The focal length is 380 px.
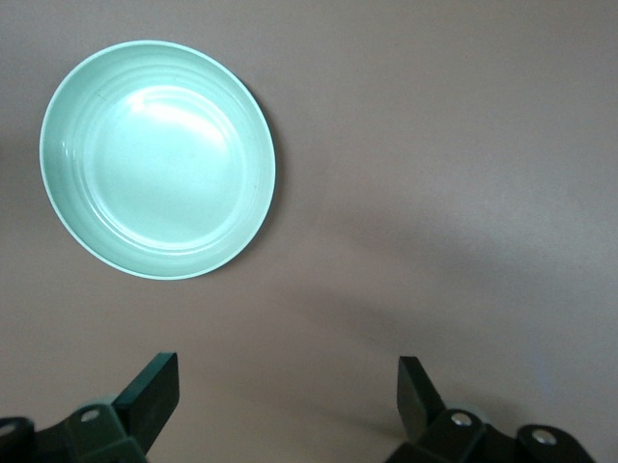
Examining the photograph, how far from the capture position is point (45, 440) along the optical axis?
10.1 cm

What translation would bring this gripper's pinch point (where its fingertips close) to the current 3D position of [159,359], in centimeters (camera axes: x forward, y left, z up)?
(-2.4, 4.7, 1.5)

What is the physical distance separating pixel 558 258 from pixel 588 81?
0.16 metres

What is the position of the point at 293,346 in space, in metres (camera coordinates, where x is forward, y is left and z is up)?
(0.376, 0.019, -0.112)

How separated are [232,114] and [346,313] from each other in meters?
0.21

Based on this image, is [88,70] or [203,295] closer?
[88,70]

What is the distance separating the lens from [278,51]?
0.32 meters

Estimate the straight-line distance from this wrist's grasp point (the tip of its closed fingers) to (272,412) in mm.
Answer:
261

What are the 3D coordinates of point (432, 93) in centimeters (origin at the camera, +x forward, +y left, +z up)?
(32.6, -10.5, 12.5)

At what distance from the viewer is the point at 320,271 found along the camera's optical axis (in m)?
0.36

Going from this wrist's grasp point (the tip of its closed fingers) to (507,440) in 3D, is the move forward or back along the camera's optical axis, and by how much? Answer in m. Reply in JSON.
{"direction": "back", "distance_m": 0.061}

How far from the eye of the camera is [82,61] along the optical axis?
0.32m

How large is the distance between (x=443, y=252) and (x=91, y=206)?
12.92 inches

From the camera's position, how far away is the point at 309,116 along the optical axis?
330 millimetres

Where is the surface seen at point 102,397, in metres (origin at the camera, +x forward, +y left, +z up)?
(0.388, 0.219, -0.170)

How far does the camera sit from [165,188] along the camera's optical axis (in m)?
0.34

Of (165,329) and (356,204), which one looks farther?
(165,329)

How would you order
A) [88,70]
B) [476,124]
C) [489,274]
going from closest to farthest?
[88,70] < [476,124] < [489,274]

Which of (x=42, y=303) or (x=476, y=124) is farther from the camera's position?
(x=42, y=303)

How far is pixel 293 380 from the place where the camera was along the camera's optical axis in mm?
384

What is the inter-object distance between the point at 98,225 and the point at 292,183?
180 mm

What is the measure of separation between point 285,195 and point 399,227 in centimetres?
11.0

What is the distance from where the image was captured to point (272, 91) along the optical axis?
32.5 cm

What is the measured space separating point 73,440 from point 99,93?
0.999 ft

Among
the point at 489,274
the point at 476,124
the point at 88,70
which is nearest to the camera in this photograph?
the point at 88,70

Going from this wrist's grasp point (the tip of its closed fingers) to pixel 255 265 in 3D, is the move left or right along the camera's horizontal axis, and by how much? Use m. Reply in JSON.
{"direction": "left", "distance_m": 0.044}

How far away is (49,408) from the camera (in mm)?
390
